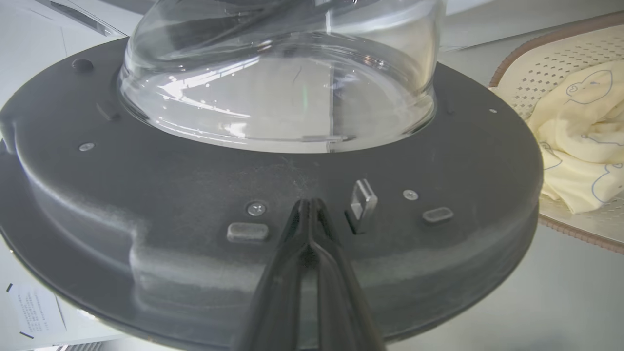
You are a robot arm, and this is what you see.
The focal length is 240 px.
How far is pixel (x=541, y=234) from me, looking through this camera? 43.9 centimeters
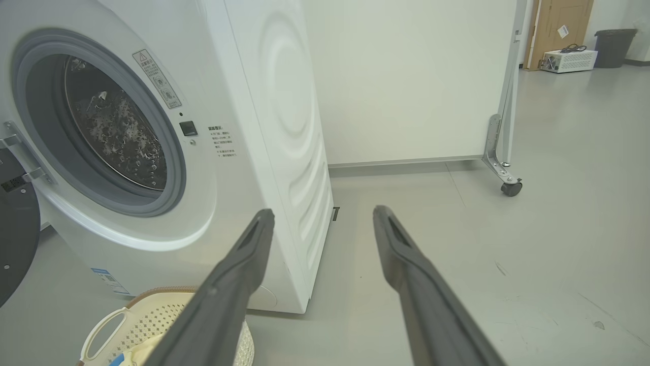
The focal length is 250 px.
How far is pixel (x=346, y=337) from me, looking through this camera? 54.3 centimeters
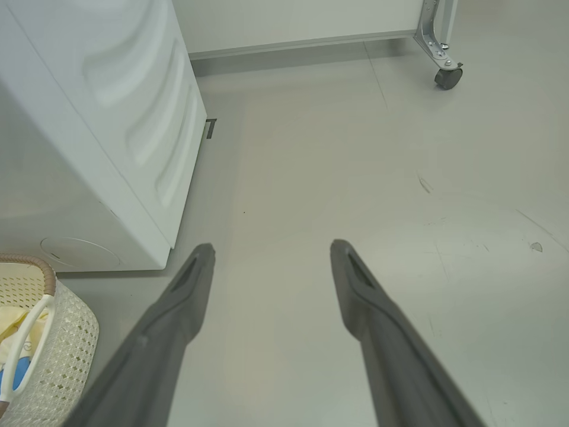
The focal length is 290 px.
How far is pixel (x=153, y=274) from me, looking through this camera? 50.1 centimeters
